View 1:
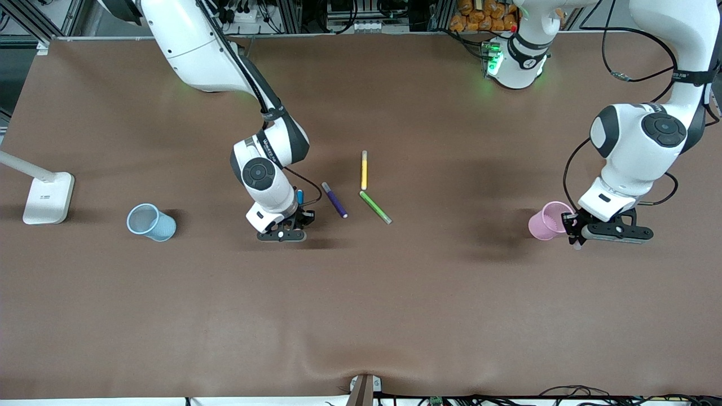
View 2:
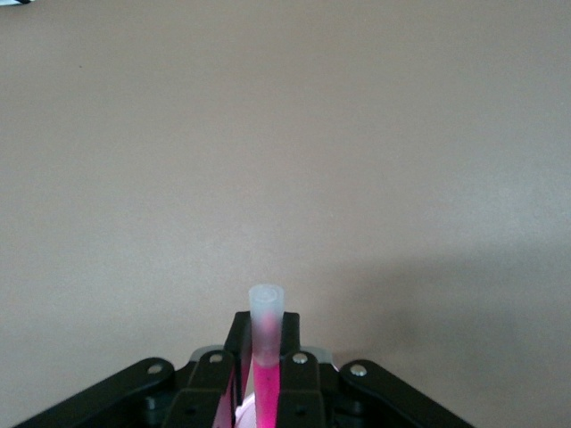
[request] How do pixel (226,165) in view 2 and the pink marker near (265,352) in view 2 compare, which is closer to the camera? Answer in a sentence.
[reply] The pink marker near (265,352) in view 2 is closest.
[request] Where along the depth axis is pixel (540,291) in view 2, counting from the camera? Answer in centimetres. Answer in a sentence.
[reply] The depth is 29.9 cm.
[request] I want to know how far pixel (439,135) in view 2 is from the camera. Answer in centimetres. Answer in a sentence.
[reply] I'd estimate 32.6 cm.
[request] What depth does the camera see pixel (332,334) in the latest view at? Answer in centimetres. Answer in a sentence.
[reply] Its depth is about 30.7 cm.
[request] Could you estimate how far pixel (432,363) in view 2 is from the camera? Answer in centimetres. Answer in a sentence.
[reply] The camera is 29.7 cm from pixel (432,363) in view 2.
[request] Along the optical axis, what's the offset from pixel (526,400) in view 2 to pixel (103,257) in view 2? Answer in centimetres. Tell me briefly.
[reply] By about 4.8 cm.
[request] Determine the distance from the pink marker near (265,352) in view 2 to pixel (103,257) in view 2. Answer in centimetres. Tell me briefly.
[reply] roughly 24.7 cm
